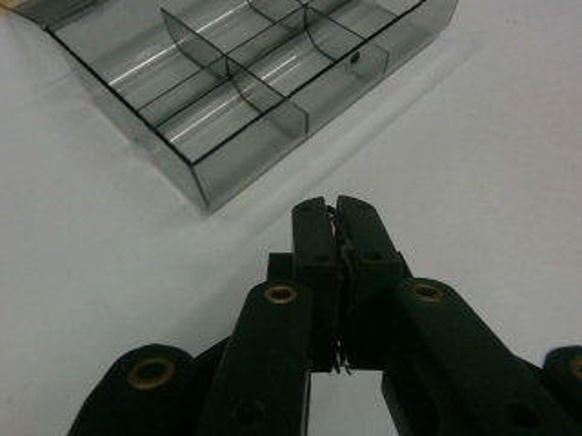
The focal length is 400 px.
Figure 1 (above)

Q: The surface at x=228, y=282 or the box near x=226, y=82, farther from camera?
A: My answer is the box near x=226, y=82.
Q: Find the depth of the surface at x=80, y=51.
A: Roughly 8.4 in.
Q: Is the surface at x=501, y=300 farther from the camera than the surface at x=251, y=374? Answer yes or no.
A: Yes
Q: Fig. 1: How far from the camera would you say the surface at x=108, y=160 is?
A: Somewhere near 8.3 in.
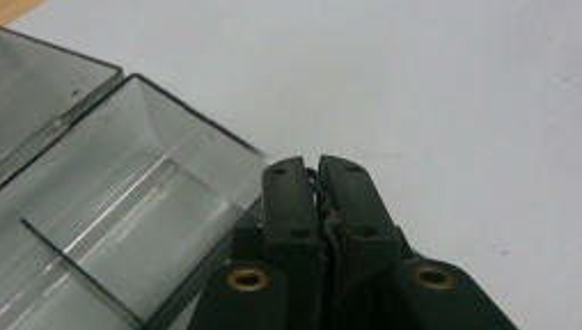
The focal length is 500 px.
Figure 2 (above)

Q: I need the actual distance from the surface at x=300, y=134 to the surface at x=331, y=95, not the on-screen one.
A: About 1.1 in.
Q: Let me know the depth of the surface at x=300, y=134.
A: The surface at x=300, y=134 sits about 8.8 in away.
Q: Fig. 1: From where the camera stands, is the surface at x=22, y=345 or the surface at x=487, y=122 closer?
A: The surface at x=22, y=345 is closest.
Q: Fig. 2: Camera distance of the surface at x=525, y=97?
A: Depth: 9.5 in.
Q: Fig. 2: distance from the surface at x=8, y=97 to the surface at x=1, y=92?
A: Around 0.2 in, point to point.
